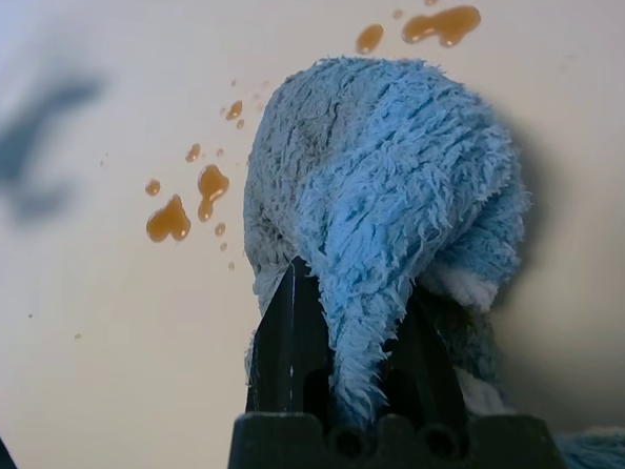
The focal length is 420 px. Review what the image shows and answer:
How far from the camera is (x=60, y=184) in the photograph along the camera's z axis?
0.271 m

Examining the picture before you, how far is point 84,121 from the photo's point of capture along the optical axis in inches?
10.85

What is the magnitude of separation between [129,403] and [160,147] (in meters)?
0.128

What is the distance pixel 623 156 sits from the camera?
0.098m

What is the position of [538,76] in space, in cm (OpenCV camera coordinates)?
(6.3, -4.4, 11.6)

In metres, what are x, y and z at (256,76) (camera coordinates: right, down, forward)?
(-0.026, -0.074, 0.192)

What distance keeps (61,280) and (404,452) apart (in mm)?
240

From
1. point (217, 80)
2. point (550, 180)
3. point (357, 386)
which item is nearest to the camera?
point (357, 386)

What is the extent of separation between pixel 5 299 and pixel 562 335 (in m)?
0.304

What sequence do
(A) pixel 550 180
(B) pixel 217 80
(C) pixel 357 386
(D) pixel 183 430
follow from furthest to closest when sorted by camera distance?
(B) pixel 217 80 > (D) pixel 183 430 > (A) pixel 550 180 > (C) pixel 357 386

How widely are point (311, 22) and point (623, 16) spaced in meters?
0.115

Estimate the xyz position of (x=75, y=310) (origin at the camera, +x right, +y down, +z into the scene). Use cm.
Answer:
(-12.8, 4.1, 21.9)

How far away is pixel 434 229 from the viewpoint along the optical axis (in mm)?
83

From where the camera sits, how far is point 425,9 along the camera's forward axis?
14.6 cm

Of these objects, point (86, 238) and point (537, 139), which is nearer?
point (537, 139)

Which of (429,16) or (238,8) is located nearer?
(429,16)

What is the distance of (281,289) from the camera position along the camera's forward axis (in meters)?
0.094

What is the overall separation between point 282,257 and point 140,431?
0.103 metres

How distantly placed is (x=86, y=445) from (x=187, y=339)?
73 mm

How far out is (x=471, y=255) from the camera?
0.325 feet

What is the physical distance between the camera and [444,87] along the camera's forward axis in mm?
93

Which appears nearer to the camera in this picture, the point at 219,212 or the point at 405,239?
the point at 405,239

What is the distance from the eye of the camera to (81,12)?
32.3 cm
